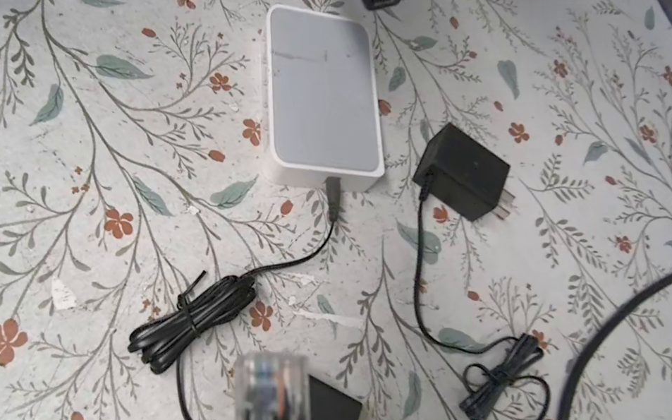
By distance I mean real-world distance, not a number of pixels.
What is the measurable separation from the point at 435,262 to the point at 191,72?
0.609 feet

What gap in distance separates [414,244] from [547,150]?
0.144 m

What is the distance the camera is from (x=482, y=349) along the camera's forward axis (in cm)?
29.3

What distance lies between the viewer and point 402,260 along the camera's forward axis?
0.298 metres

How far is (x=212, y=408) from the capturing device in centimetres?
22.4

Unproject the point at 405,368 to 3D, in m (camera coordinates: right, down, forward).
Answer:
(0.038, 0.086, 0.273)

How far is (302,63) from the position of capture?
0.961ft

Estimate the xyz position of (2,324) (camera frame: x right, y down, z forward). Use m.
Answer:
(-0.155, 0.049, 0.200)

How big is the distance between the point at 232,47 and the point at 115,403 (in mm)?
208

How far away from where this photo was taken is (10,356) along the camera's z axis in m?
0.197

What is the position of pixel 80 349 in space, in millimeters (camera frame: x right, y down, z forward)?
(-123, 62, 210)

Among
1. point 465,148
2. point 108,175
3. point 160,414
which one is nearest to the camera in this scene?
point 160,414

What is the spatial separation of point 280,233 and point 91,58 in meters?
0.142

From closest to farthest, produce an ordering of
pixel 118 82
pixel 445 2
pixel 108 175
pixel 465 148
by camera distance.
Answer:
pixel 108 175
pixel 118 82
pixel 465 148
pixel 445 2

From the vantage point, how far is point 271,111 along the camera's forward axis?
27.3 centimetres

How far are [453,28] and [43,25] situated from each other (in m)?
0.284

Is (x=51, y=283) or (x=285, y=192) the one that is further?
(x=285, y=192)

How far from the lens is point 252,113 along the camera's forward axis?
294 millimetres

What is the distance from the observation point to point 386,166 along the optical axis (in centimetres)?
31.8

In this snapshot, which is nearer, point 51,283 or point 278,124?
point 51,283

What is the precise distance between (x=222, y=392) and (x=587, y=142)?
1.085 feet

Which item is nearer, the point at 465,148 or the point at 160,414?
the point at 160,414

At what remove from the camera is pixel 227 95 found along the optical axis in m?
0.291
